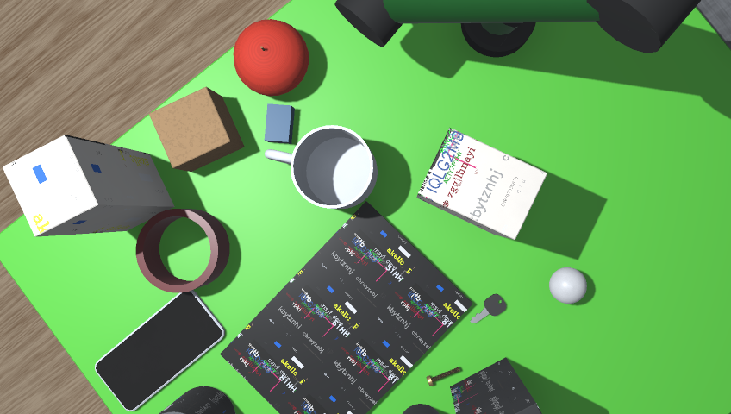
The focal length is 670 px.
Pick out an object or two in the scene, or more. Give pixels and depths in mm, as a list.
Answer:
- box (481, 185): 606 mm
- key (490, 308): 762 mm
- phone (159, 349): 783 mm

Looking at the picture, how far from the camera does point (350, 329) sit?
764 millimetres

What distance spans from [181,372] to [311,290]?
7.16 inches

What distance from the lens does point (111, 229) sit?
0.743m

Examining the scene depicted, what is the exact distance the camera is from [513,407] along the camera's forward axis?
0.597 m

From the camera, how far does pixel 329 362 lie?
76.5cm

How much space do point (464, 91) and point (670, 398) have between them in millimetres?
413

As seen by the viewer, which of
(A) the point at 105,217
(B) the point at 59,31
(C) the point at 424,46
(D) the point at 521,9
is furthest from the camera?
(B) the point at 59,31

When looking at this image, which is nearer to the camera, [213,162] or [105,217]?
[105,217]

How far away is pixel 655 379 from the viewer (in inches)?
29.63

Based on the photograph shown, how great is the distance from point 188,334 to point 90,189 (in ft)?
0.811

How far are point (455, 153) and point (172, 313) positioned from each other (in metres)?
0.391

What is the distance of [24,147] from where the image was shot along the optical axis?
5.856ft

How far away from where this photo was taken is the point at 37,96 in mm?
1784

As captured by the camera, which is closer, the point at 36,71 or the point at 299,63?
the point at 299,63

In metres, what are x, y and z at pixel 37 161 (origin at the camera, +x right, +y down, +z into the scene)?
(-0.293, -0.040, 0.601)

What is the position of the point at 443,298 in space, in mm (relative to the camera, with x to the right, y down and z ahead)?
(88, 103, 757)

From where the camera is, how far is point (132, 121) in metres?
1.766
